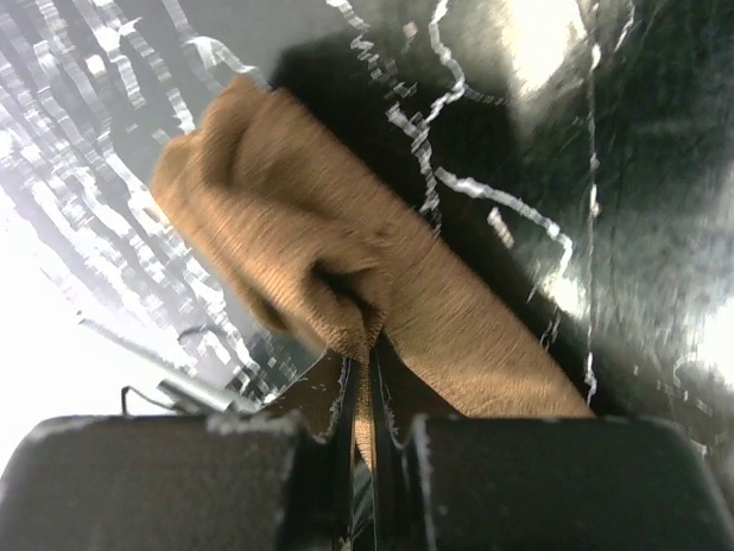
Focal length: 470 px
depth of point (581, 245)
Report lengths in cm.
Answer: 11.0 cm
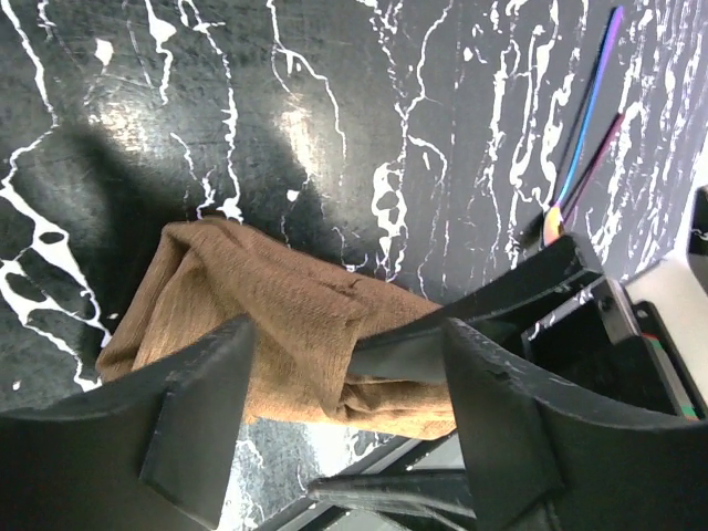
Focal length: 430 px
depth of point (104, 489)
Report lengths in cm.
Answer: 6.2 cm
